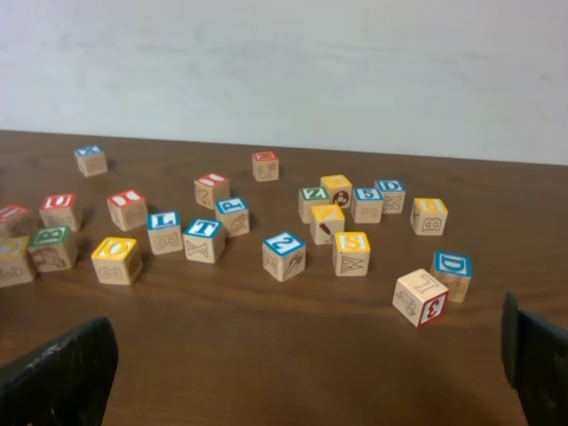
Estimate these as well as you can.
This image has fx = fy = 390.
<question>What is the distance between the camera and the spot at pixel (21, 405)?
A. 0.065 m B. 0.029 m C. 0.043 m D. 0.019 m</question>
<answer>A.</answer>
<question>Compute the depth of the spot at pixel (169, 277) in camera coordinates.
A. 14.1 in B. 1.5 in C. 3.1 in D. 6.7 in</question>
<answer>A.</answer>
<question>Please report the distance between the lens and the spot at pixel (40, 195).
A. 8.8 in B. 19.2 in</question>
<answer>B.</answer>
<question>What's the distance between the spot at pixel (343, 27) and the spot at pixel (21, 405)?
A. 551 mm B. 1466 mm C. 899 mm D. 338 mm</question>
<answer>A.</answer>
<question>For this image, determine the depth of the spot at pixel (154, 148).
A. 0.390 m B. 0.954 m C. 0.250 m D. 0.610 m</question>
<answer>D.</answer>
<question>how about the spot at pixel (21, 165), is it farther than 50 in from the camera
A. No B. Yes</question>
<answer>A.</answer>
